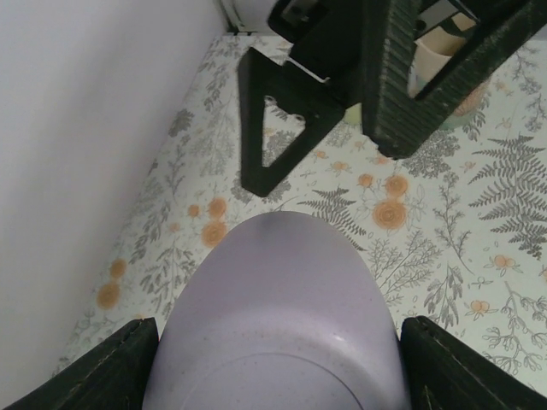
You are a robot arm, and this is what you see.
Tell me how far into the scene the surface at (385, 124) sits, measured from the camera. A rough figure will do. About 10 cm
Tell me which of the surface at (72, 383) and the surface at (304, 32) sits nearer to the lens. The surface at (72, 383)
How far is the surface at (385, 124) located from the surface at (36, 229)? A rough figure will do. About 48 cm
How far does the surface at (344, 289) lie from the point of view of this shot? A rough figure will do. About 9 cm
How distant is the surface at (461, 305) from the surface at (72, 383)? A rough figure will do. About 42 cm
